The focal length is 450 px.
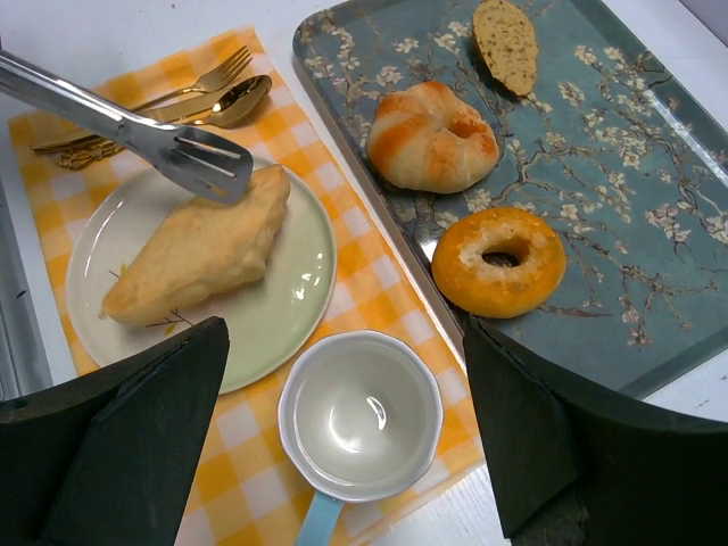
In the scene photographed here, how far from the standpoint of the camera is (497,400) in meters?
0.118

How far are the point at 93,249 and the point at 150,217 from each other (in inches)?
2.01

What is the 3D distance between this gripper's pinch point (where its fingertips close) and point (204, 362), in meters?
0.046

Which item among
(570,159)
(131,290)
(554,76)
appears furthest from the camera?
(554,76)

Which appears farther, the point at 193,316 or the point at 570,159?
the point at 570,159

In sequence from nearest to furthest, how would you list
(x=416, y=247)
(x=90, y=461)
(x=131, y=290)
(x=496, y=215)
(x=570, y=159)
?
(x=90, y=461) → (x=131, y=290) → (x=496, y=215) → (x=416, y=247) → (x=570, y=159)

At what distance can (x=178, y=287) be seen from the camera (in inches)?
11.76

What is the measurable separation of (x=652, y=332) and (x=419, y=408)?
0.726 ft

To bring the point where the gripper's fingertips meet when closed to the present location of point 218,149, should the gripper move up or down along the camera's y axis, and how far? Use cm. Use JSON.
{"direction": "up", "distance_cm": 10.2}

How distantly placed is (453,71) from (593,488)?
435 millimetres

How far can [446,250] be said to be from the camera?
1.089 feet

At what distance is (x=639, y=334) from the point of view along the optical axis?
0.344 meters

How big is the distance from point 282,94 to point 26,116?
0.784 ft

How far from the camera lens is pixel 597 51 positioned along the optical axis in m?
0.443

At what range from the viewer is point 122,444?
0.271 ft

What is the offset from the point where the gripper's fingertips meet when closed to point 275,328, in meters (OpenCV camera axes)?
(-0.061, 0.020, 0.189)

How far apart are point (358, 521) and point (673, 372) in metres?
0.258

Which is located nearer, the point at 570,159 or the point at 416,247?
the point at 416,247

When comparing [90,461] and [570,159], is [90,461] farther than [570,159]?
No

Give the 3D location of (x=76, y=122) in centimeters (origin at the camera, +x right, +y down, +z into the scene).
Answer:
(-17.8, -9.8, 27.3)

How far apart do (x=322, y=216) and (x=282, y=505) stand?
0.709ft

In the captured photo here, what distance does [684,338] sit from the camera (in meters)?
0.343

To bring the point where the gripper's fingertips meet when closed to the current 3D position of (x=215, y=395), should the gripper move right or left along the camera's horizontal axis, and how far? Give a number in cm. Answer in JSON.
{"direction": "left", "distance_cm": 4.0}

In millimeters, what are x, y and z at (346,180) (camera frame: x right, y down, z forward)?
(-16, -86, 385)

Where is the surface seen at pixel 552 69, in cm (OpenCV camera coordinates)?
(18.5, -20.7, 43.4)

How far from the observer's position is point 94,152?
400mm

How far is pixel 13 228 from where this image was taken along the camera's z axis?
38.0 centimetres
